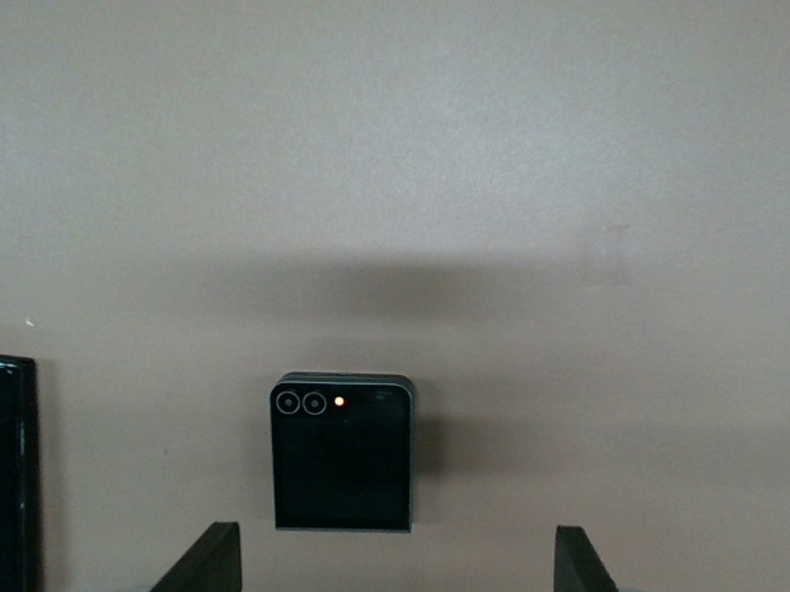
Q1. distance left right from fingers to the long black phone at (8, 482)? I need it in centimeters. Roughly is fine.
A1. Best guess: 21 centimeters to the left.

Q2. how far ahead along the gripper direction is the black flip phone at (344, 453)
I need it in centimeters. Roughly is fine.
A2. 11 centimeters or so.

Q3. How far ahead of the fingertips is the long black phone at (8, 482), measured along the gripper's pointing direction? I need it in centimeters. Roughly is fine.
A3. Still 11 centimeters.

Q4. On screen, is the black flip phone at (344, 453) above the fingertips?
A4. Yes.

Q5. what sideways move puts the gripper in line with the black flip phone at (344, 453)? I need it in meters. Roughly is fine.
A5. Maybe 0.03 meters to the left.

